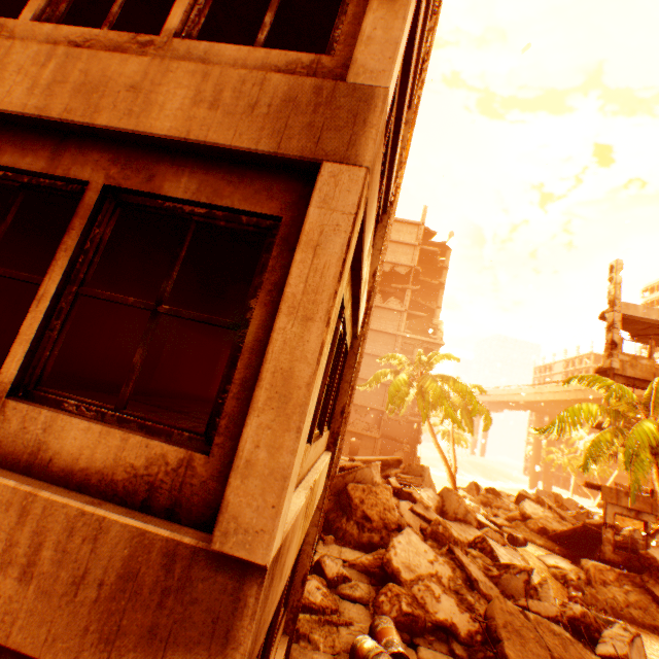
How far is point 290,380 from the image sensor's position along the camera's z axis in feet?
6.03

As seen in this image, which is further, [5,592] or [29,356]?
[29,356]

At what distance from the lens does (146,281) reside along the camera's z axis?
7.83m

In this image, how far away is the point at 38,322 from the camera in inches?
85.5

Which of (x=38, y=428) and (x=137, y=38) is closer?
(x=38, y=428)

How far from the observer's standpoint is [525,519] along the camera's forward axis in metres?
20.2

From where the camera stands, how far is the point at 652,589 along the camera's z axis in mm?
12656

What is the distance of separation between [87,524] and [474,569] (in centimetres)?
1084

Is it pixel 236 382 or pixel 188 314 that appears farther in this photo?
pixel 188 314

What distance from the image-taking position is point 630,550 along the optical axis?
49.2 ft

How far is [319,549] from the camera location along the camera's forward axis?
993 centimetres

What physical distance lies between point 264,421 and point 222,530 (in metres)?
0.57

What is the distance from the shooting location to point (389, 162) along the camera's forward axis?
19.8 ft

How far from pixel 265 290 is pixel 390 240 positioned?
43984mm

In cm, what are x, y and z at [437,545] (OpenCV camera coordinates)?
(344, 689, 1053)

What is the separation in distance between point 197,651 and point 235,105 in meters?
3.20

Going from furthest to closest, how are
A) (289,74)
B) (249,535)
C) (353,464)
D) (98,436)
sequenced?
(353,464) > (289,74) > (98,436) > (249,535)

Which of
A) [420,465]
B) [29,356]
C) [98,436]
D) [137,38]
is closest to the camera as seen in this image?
[98,436]

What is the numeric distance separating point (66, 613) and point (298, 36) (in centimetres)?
630

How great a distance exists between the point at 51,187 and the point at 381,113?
8.23ft

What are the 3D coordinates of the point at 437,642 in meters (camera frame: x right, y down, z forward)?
(2.36, 6.85, 7.23)

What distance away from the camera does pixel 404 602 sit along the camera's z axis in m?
7.58

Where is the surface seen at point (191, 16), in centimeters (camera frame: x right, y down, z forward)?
(-120, -271, 286)
